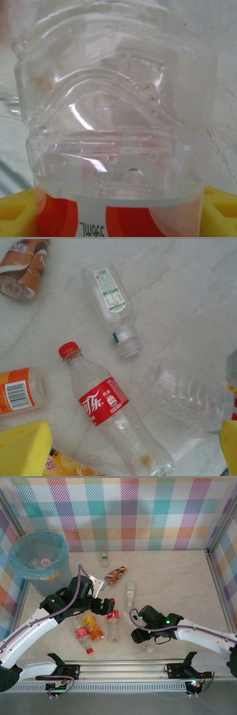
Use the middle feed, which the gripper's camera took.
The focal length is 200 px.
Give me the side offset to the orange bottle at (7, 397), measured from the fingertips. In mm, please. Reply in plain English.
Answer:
It's 157 millimeters left.
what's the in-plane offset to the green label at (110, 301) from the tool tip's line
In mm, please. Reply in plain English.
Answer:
Translate 39 millimeters left and 15 millimeters up.
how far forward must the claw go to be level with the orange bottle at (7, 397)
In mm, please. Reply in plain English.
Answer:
Around 127 millimeters forward.
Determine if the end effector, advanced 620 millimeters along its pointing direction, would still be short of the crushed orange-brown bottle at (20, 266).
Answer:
no
